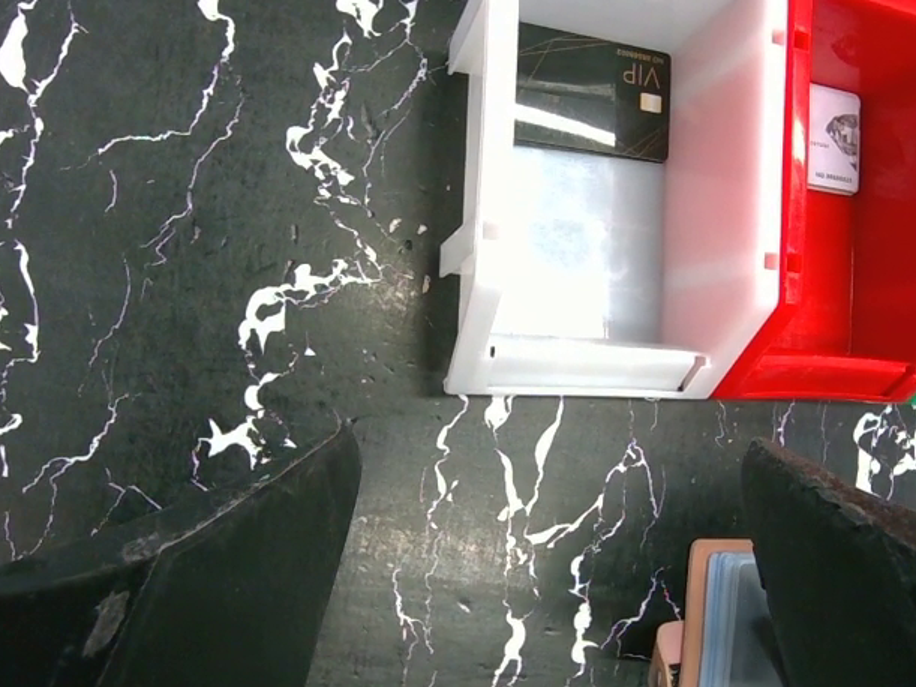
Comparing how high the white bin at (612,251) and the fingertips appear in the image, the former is higher.
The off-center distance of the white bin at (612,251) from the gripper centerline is 1 inch to the right.
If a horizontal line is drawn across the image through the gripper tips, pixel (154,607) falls below it.
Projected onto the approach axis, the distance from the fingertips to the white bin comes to 6 inches.
